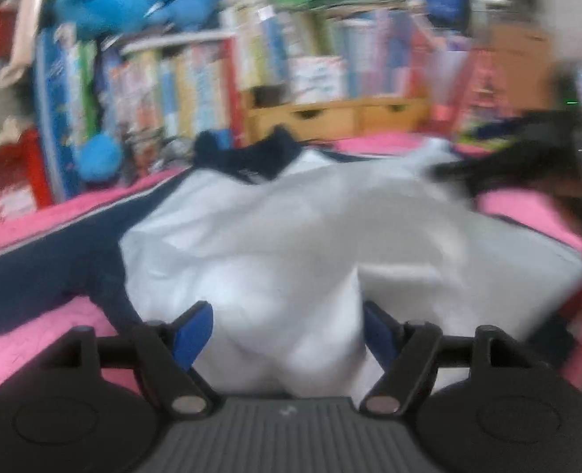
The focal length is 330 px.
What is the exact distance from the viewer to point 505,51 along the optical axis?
595 mm

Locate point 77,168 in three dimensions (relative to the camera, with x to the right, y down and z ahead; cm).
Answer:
(-31.9, -9.9, 41.2)

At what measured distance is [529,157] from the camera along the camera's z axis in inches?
7.38

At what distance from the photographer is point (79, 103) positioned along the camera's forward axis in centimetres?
40.0

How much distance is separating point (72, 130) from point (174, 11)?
26.3 cm

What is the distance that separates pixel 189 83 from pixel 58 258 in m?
0.374

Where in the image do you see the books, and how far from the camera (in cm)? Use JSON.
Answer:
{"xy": [182, 89], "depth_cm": 51.2}

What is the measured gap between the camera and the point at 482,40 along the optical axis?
65.2cm

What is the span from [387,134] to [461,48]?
34.0 centimetres

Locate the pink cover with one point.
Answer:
(14, 367)

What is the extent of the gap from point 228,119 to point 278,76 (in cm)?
14.9

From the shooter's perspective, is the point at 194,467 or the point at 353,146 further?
the point at 353,146

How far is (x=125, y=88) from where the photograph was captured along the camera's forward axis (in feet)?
1.472

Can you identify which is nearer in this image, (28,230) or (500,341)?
(500,341)

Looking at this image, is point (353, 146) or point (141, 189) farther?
point (353, 146)

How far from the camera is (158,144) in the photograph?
0.508 meters

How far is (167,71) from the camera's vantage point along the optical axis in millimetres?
487

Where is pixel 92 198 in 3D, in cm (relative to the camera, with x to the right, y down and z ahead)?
(-30.6, -5.8, 44.1)

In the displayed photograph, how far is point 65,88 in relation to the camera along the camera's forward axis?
0.374 metres

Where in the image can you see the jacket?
(288,226)
